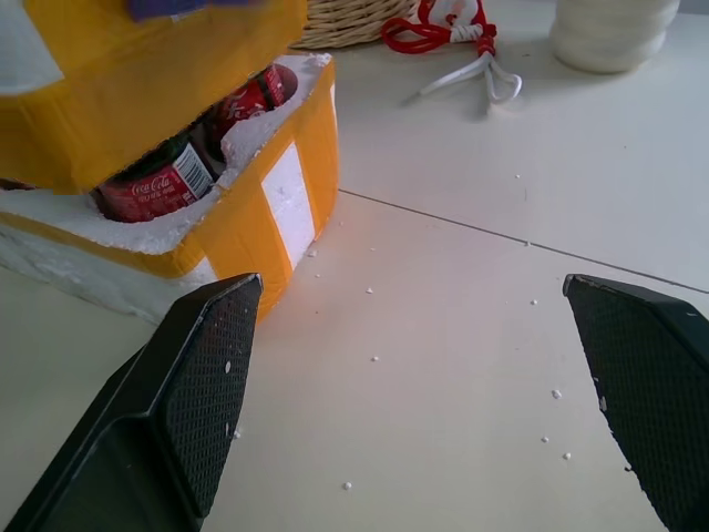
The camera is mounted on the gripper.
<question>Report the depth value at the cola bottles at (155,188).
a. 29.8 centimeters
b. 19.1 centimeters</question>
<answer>b</answer>
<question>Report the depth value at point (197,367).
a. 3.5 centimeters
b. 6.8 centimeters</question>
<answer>b</answer>
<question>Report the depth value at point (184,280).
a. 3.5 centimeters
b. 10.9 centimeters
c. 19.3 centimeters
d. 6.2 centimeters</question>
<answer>c</answer>
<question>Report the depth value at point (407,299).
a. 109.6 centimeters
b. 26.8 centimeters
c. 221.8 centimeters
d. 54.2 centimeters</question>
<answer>b</answer>
